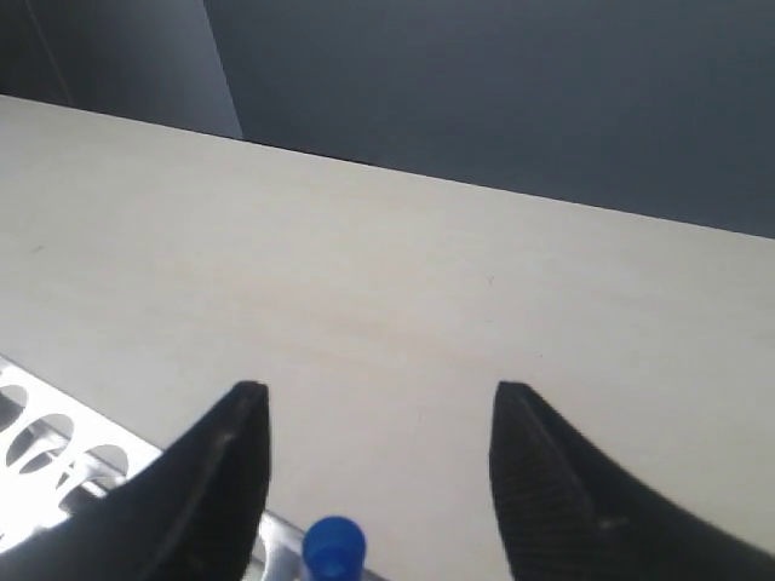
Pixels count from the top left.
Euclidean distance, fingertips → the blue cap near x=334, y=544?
The blue cap near x=334, y=544 is 2.4 cm away.
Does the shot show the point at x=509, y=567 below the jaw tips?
Yes.
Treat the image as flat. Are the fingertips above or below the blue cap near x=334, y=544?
The fingertips appear above the blue cap near x=334, y=544 in the image.
